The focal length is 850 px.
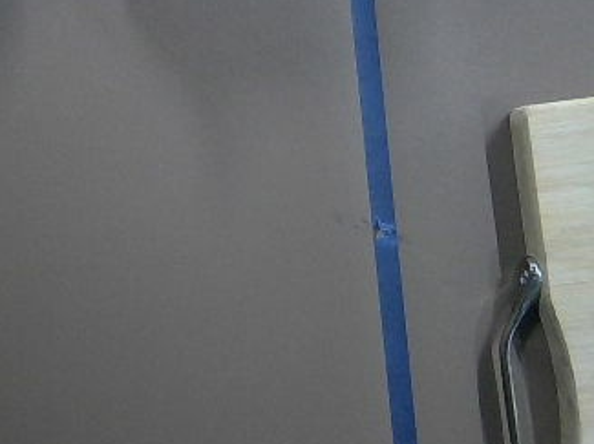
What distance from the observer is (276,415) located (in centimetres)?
36.2

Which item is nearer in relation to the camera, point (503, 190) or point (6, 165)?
point (6, 165)

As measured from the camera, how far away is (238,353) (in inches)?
14.14

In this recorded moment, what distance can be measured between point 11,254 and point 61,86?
0.074m

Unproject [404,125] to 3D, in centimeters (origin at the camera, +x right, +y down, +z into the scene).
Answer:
(4.5, -4.1, 36.5)

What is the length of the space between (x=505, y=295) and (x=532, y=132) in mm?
69

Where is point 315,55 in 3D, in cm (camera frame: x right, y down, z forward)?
(0.8, -7.0, 35.9)

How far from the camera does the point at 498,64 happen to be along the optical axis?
369mm

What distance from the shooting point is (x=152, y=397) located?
13.98 inches

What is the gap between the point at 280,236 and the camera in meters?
0.360

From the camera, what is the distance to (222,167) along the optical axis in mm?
356

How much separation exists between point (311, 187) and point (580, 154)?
10.8 centimetres

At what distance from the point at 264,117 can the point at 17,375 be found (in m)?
0.149

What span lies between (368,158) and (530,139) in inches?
2.55

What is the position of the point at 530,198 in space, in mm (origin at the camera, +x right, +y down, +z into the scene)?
(95, -10, 363)

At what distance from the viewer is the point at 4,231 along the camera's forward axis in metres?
0.345

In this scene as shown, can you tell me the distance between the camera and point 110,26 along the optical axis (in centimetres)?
34.8

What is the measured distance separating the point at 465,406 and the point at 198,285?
0.122 m

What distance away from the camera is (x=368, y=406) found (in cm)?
36.7
